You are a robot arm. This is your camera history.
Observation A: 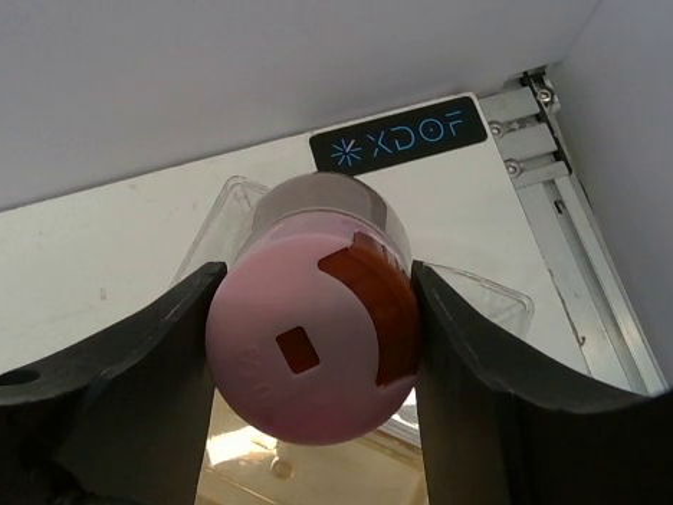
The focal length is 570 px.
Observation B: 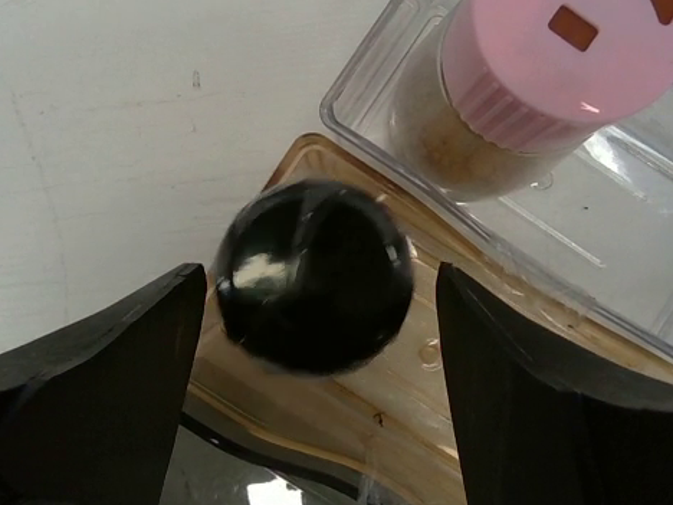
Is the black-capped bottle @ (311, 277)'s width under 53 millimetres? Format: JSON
{"value": true}

